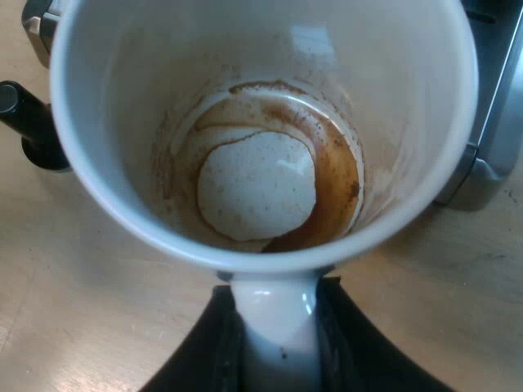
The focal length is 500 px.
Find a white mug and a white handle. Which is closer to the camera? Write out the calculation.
White mug: at (393, 63), depth ≈ 12.5 cm
White handle: at (274, 306), depth ≈ 9.8 cm
Comparison: 9.8 < 12.5
Answer: white handle
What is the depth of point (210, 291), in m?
0.325
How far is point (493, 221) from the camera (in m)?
0.318
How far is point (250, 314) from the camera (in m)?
0.098
